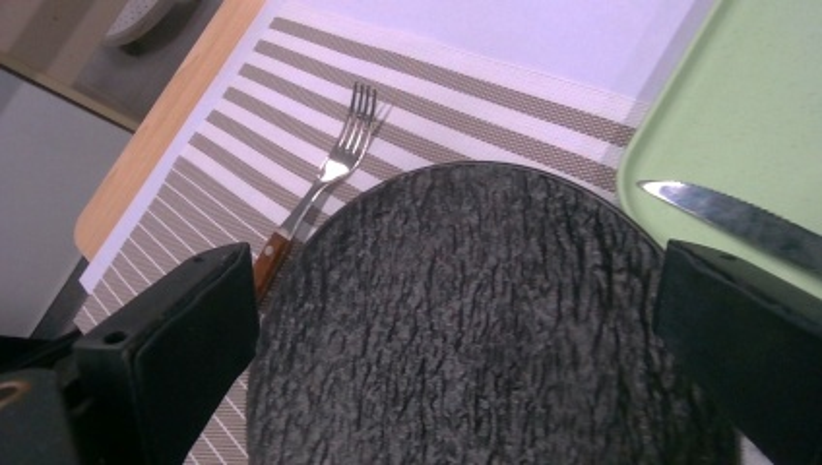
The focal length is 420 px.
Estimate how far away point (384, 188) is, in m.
0.218
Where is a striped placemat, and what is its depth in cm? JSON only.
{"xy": [470, 107], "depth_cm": 23.8}
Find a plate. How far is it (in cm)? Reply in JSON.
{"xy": [729, 136], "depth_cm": 17.8}
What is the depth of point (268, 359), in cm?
21.3
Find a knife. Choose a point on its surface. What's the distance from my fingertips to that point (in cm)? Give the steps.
Where the fingertips would meet: at (449, 256), depth: about 11.2 cm
Knife: at (778, 237), depth: about 16.0 cm
Forward = object depth - fingertip depth = 16.0 - 11.2 = 4.8 cm
Right of the fingertips: about 13.1 cm
Down from the fingertips: about -0.4 cm
Distance = sqrt(forward^2 + right^2 + down^2) = sqrt(4.8^2 + 13.1^2 + (-0.4)^2) = 14.0 cm
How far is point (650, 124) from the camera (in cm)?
18.5
